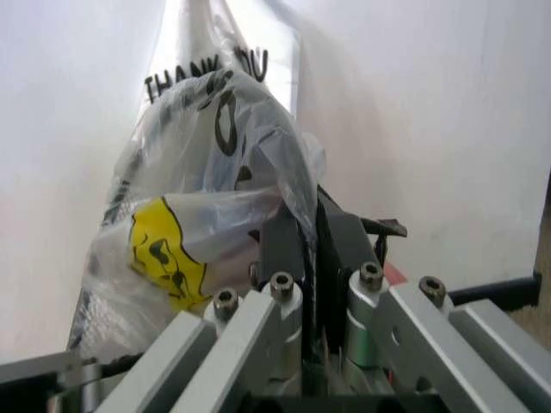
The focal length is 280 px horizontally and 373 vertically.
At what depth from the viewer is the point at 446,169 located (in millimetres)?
459

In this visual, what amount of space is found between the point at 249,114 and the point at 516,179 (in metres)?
0.53

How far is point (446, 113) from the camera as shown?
0.43m

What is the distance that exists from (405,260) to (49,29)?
65.1 cm

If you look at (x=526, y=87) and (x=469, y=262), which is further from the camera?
(x=469, y=262)

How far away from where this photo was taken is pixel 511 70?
0.41 metres

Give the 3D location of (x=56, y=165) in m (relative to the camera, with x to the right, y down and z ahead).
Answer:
(-0.381, -0.056, 0.487)

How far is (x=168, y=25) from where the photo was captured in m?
0.39

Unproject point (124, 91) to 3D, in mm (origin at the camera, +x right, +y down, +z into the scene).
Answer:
(-234, -138, 437)

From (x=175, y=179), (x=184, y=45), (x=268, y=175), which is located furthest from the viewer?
(x=184, y=45)

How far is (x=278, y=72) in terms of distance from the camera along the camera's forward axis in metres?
0.34

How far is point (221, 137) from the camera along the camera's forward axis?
0.16 meters

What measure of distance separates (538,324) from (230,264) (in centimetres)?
63.0

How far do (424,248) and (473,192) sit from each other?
0.350 ft

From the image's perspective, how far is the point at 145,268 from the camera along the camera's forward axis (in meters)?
0.18

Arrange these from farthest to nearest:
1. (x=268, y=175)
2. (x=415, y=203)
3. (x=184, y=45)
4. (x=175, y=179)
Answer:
(x=415, y=203)
(x=184, y=45)
(x=175, y=179)
(x=268, y=175)

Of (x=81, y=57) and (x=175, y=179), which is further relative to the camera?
(x=81, y=57)

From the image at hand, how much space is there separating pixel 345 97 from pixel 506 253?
14.82 inches

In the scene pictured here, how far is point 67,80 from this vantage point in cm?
43.7

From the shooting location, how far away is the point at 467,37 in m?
0.40

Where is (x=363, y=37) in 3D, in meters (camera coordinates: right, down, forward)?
(0.132, -0.184, 0.400)

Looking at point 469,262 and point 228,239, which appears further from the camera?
point 469,262

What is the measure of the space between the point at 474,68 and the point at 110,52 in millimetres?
546
